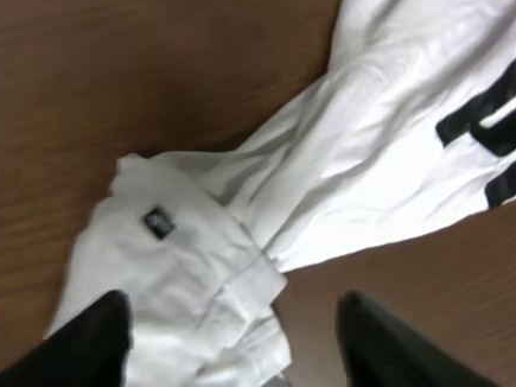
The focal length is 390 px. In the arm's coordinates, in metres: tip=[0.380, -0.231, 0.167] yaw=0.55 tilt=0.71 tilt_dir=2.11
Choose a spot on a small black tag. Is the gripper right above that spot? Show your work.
Small black tag: pixel (159, 222)
Going straight down, the gripper lands at: (230, 289)
Offset right in the picture ≈ -0.040 m
Offset up in the picture ≈ 0.036 m
Picture right, in the arm's axes = (cos(yaw), sin(yaw)) = (cos(0.55), sin(0.55)) = (0.853, 0.523)
Picture up, in the arm's axes = (-sin(yaw), cos(yaw)) = (-0.523, 0.853)
Move = offset right * picture right + offset up * picture up = -0.040 * (0.853, 0.523) + 0.036 * (-0.523, 0.853) = (-0.053, 0.010) m
New position = tip + move = (0.380, -0.231) + (-0.053, 0.010) = (0.327, -0.221) m
Distance to move = sqrt((-0.053)^2 + 0.010^2) = 0.054 m
Lined up (within 0.02 m)? 0.054 >= 0.02, so no
